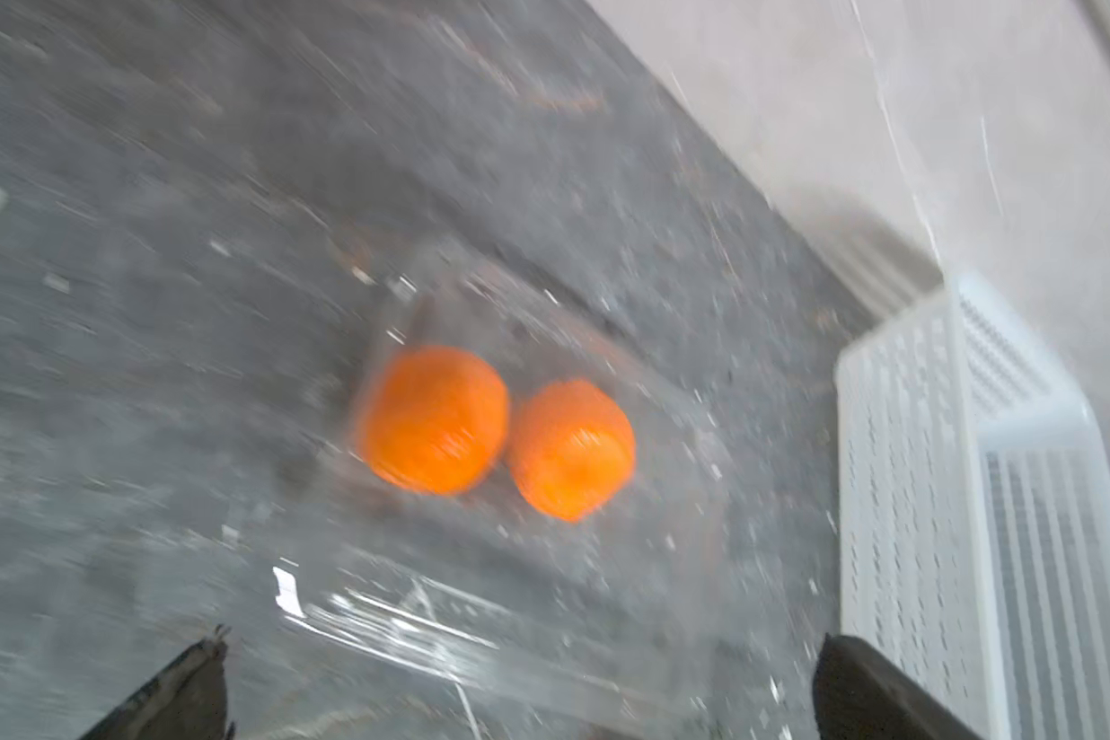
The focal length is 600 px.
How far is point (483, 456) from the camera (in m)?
0.23
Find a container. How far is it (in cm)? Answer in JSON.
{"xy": [560, 615], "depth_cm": 28.8}
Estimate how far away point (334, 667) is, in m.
0.23
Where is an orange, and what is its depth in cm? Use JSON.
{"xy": [435, 420], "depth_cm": 21.8}
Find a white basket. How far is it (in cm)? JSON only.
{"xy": [968, 543], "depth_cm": 34.2}
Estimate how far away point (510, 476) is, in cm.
28.7
